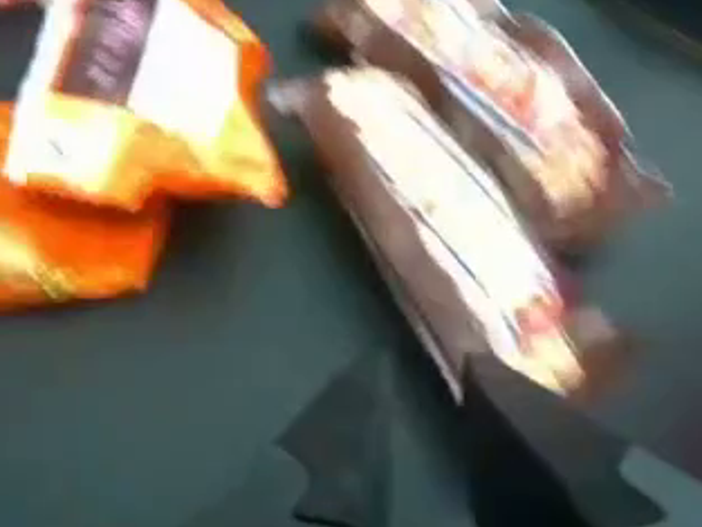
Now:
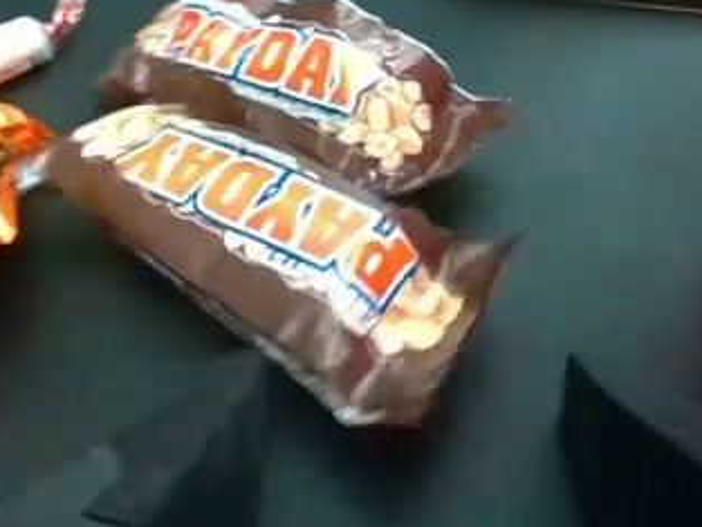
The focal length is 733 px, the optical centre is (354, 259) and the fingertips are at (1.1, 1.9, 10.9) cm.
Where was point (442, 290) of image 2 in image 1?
[574, 359]
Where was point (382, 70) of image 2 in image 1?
[576, 120]
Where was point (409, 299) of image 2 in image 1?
[547, 354]
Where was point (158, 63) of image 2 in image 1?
[379, 27]
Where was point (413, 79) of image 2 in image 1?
[601, 140]
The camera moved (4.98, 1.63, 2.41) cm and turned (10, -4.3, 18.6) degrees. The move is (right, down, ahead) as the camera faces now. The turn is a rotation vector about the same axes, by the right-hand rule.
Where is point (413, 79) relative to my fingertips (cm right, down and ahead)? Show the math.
Same point in image 1: (601, 140)
Lens distortion: small
Without the rotation = (601, 140) rotated by (-10, 4.3, -18.6) degrees = (626, 184)
Parallax in x = 626 - 413 = 213 px
Pixels from centre = 626 - 354 = 272 px
Depth = (focal length · move right - pixels from centre · move ahead) / parallax = (733 · 4.98 - 272 · 2.41) / 213 = (3650.34 - 655.52) / 213 = 2994.82 / 213 = 14.1 cm
Right of the camera = (x - centre x) · depth / focal length = (413 - 354) · 14.1 / 733 = 1.1 cm
Down from the camera = (y - centre y) · depth / focal length = (79 - 259) · 14.1 / 733 = -3.5 cm
From the fingertips = (right, down, depth) - fingertips = (1.1, -3.5, 14.1) - (1.1, 1.9, 10.9) = (0.0, -5.4, 3.2) cm
Is that point where the fingertips would close? no
